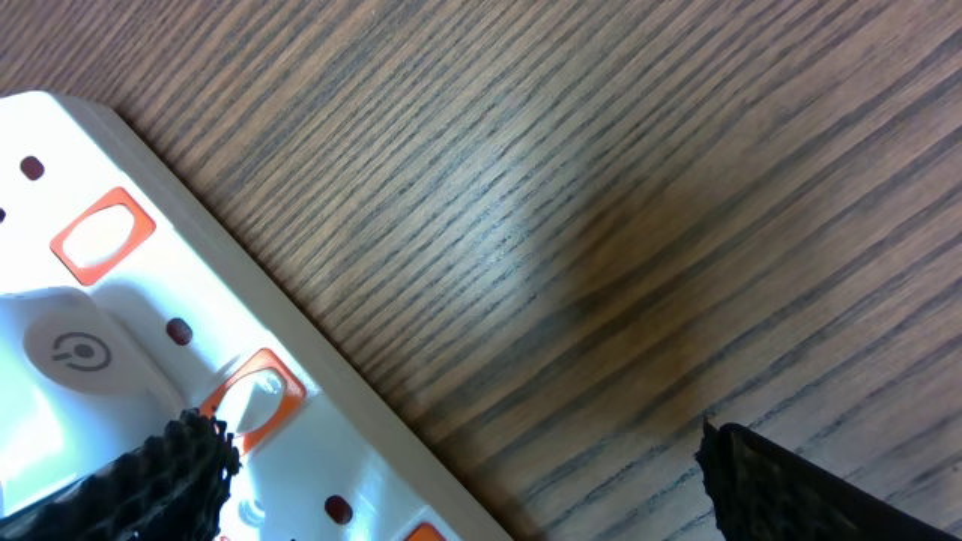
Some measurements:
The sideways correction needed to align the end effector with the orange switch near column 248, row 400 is 52 mm to the left.
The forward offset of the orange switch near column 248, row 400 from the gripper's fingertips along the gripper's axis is 17 mm.
